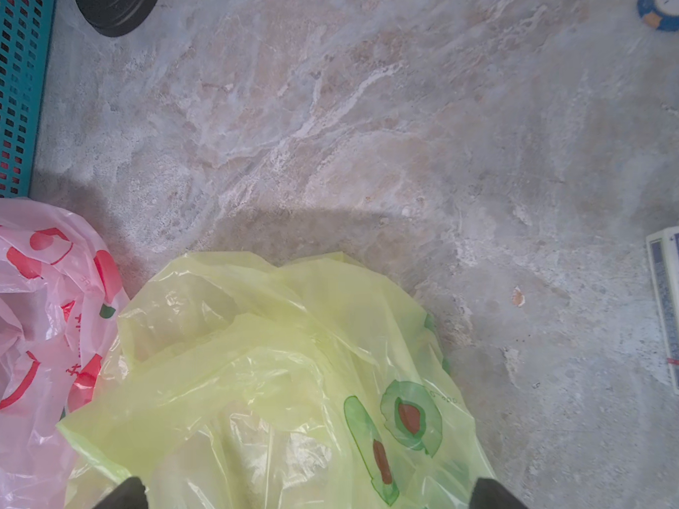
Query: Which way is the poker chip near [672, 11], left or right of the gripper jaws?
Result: Right!
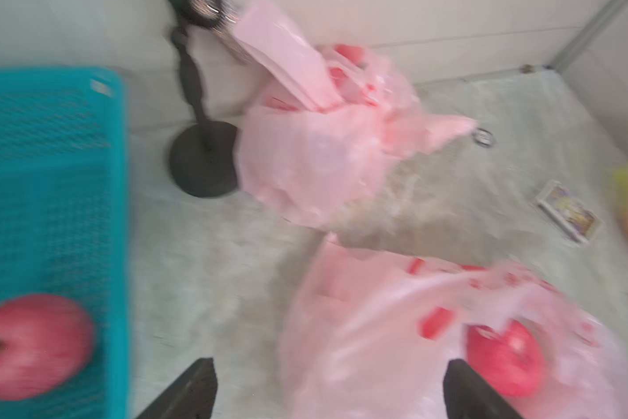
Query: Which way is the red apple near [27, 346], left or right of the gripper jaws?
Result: Left!
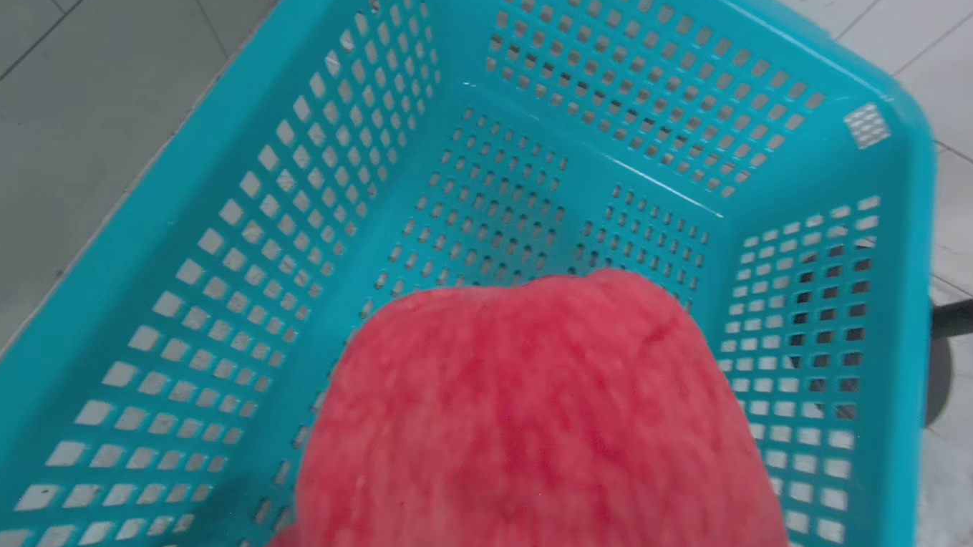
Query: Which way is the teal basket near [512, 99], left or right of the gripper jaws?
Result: Left!
